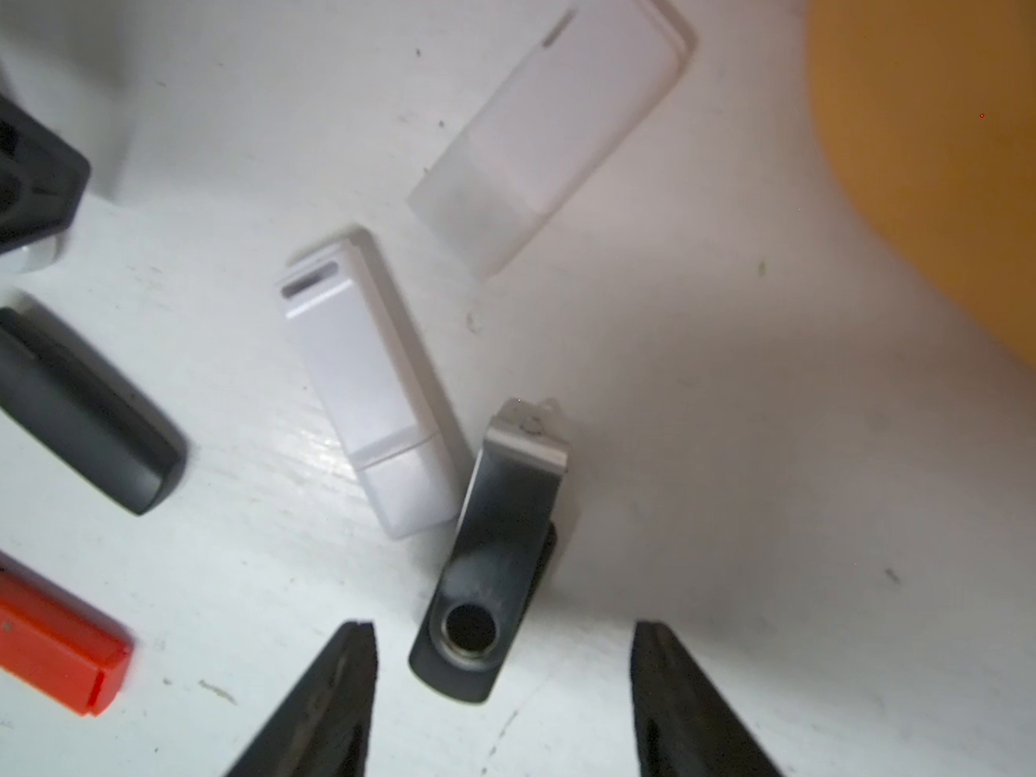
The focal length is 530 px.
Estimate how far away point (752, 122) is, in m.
0.091
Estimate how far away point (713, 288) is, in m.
0.097
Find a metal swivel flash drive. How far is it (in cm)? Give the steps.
Position in the image: (494, 544)
Opposite edges: (449, 696), (548, 408)
Apparent size = sqrt((548 - 449)^2 + (696 - 408)^2) = 305 px
Physical size: about 5.9 cm
Distance from the camera = focal length * physical size / apparent size = 530 * 5.9 / 305 = 10.3 cm
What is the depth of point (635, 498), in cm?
10.6
